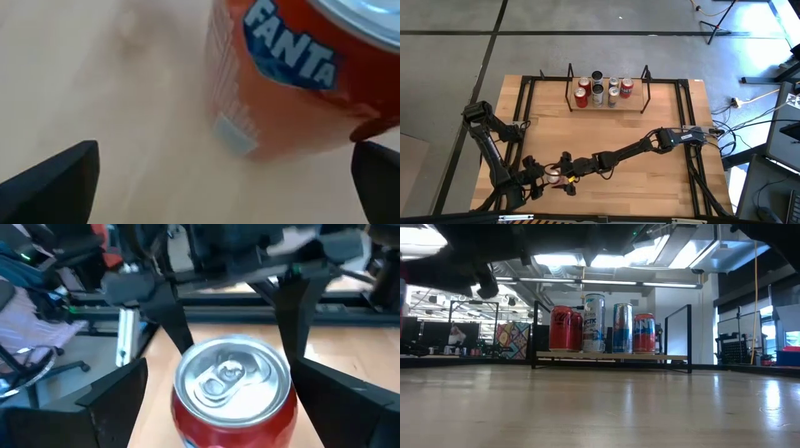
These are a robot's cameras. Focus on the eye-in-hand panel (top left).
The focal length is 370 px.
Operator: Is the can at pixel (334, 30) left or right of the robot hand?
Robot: Right.
